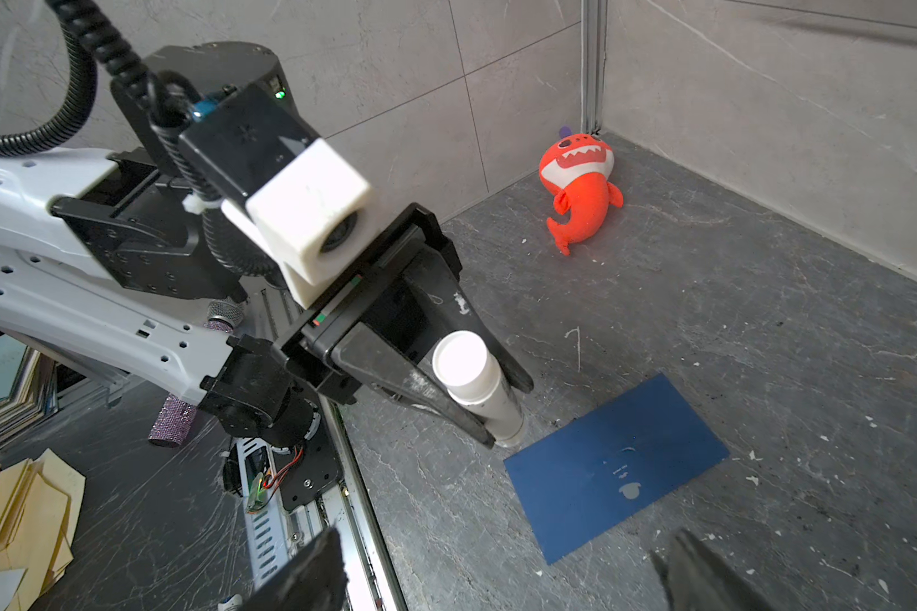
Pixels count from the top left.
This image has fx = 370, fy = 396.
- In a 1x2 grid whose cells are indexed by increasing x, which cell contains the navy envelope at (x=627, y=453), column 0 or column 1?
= column 1
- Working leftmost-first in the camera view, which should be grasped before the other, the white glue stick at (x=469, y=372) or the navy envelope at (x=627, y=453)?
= the white glue stick
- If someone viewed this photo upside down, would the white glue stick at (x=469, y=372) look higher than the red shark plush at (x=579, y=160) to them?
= yes
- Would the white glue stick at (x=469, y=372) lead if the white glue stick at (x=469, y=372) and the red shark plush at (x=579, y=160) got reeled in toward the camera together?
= yes
